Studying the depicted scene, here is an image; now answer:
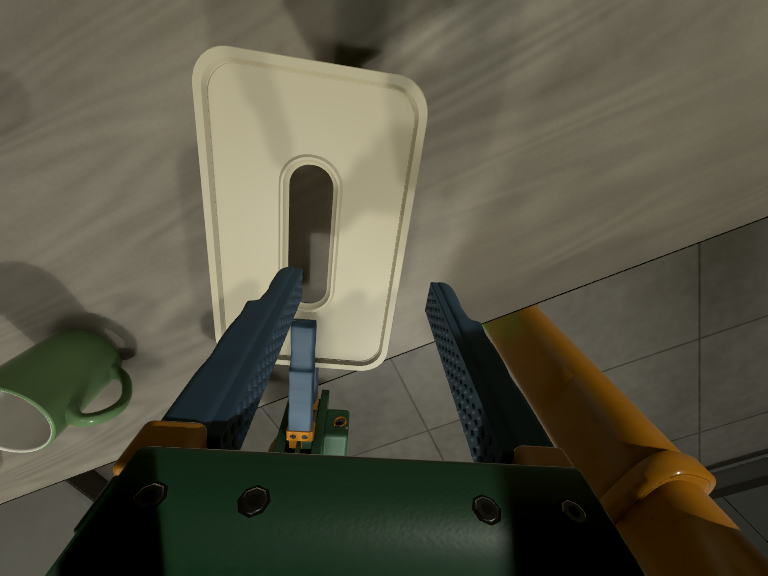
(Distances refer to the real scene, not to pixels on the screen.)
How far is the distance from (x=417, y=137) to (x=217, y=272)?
0.519ft

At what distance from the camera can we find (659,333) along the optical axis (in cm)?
133.8

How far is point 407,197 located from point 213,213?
124mm

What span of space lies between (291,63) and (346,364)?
7.95 inches

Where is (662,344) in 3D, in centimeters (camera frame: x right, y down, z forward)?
(115.5, 23.4, 136.2)

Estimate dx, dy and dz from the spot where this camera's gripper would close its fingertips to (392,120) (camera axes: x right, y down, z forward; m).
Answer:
(0.014, -0.100, 0.025)

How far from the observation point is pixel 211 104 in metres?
0.186

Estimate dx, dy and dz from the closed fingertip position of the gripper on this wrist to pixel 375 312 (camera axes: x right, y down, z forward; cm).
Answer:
(0.3, 1.7, 8.0)

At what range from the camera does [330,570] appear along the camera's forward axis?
0.044m

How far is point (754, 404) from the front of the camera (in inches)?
60.51

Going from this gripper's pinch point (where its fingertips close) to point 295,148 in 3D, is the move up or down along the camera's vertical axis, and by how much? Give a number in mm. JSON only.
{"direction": "up", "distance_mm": 85}

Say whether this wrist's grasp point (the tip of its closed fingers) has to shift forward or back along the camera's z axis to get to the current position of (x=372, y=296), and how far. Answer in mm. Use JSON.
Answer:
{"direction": "forward", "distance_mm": 74}

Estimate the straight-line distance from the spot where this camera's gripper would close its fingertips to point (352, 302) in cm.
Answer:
7.7

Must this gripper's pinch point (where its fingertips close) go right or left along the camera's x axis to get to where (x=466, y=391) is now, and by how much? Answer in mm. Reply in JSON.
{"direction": "right", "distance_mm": 35}

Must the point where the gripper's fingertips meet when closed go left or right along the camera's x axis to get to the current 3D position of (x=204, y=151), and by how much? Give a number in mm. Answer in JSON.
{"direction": "left", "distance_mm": 96}

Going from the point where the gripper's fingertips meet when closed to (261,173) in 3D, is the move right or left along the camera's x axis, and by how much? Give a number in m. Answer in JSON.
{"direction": "left", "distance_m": 0.066}

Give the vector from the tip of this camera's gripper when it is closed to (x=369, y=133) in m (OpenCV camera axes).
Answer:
(0.001, -0.093, 0.028)

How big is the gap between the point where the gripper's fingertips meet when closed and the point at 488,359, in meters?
0.077

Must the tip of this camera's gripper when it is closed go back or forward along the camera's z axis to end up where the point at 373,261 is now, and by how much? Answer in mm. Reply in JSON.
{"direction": "forward", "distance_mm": 62}

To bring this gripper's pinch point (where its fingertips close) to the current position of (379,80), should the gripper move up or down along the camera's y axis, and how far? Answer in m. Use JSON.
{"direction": "up", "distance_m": 0.115}
